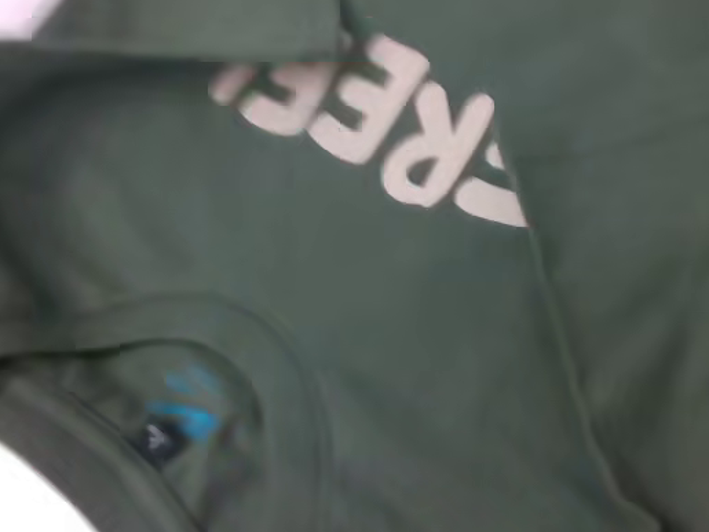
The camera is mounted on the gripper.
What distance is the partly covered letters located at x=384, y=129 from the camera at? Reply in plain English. 33.0cm.
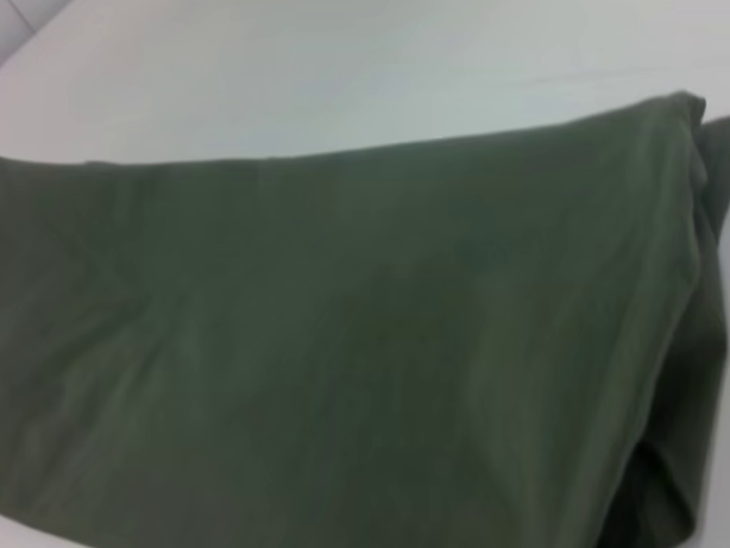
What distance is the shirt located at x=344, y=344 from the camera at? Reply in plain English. 30.3cm.
